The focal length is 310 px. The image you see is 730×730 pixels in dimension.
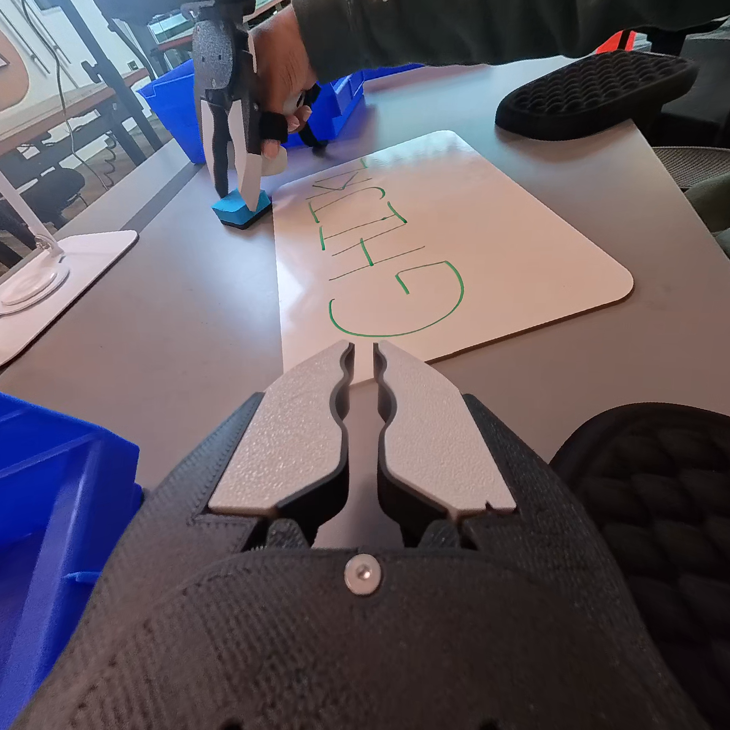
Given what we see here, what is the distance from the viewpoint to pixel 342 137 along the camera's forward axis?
442mm

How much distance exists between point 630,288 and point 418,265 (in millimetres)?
135

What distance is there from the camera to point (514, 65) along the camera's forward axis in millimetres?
455

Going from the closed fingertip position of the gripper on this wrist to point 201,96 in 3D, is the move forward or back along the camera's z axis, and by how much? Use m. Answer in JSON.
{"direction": "forward", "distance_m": 0.168}

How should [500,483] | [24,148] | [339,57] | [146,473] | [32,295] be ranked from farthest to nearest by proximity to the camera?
[24,148]
[32,295]
[339,57]
[146,473]
[500,483]

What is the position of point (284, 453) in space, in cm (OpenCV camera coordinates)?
(-2.0, 2.2, 7.6)

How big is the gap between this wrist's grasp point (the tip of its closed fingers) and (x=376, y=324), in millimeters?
76

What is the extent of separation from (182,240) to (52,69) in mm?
5724

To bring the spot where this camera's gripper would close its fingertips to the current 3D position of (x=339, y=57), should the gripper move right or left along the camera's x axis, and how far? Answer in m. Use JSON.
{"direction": "left", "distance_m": 0.025}

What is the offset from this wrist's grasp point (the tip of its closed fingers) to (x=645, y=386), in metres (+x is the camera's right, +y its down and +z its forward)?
(0.141, 0.020, 0.010)

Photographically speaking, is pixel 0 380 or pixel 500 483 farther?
pixel 0 380

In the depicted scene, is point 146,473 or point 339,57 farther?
point 339,57

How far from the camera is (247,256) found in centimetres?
31.0

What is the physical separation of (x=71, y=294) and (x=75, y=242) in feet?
0.493

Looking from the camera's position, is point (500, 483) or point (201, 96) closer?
point (500, 483)

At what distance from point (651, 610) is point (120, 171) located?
129.53 inches

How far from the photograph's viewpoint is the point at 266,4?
88.60 inches

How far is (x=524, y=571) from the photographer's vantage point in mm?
54

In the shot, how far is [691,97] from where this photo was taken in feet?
2.513

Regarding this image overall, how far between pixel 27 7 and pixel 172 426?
6.214m

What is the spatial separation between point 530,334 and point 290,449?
0.167 m

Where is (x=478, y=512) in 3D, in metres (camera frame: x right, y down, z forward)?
(0.024, 0.031, 0.064)

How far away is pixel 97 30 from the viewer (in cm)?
370.7

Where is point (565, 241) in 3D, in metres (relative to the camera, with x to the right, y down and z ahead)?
(0.146, -0.090, 0.223)

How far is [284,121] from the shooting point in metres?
0.304

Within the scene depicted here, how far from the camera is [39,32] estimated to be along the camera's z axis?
3438 millimetres

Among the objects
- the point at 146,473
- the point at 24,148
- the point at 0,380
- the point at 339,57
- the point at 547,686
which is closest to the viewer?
the point at 547,686
